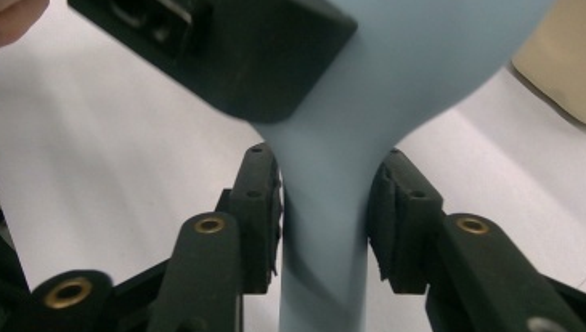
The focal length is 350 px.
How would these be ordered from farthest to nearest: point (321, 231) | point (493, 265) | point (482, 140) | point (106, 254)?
1. point (482, 140)
2. point (106, 254)
3. point (321, 231)
4. point (493, 265)

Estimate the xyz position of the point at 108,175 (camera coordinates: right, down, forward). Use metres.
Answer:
(-0.105, 0.005, 0.198)

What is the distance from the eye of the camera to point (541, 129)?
8.11 inches

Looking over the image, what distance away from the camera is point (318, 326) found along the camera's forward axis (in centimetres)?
9.7

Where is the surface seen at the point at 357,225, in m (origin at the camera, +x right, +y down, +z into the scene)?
(0.016, 0.015, 0.088)

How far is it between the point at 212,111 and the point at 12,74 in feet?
0.466

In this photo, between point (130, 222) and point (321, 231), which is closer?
point (321, 231)

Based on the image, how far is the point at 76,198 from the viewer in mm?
192

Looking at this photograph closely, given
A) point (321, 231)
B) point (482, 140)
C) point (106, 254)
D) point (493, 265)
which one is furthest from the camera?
point (482, 140)

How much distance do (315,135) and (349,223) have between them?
0.086 ft

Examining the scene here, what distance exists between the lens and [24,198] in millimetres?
193

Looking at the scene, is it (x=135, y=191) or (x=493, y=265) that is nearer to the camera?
(x=493, y=265)

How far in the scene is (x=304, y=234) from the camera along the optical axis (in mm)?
88

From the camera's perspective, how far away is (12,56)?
0.238m

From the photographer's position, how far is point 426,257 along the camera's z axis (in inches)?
3.05

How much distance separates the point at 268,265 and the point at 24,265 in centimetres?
16.5

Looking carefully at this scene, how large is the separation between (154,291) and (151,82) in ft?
0.625

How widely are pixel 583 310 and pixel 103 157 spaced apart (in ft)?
0.712

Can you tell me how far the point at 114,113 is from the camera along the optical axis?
21.7 centimetres

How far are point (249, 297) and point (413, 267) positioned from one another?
0.109 metres

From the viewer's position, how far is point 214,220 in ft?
0.240

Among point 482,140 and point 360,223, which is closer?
point 360,223

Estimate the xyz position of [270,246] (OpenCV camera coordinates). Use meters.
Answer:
(-0.005, 0.019, 0.081)
